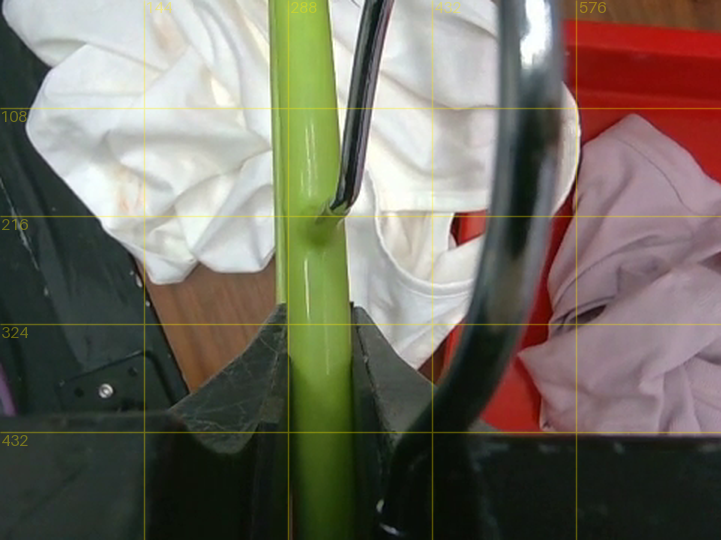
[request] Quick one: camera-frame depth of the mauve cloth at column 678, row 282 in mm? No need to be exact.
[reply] 309 mm
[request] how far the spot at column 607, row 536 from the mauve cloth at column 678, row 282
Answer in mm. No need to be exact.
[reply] 316 mm
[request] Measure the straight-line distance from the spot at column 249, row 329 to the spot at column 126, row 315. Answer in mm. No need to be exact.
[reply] 83 mm
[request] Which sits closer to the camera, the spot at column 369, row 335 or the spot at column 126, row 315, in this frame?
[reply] the spot at column 369, row 335
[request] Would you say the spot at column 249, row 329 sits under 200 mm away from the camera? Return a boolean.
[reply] false
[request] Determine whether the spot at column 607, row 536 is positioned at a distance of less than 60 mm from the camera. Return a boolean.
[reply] true
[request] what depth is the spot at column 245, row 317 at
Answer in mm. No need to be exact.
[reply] 396 mm
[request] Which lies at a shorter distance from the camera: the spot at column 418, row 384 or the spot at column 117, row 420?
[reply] the spot at column 117, row 420
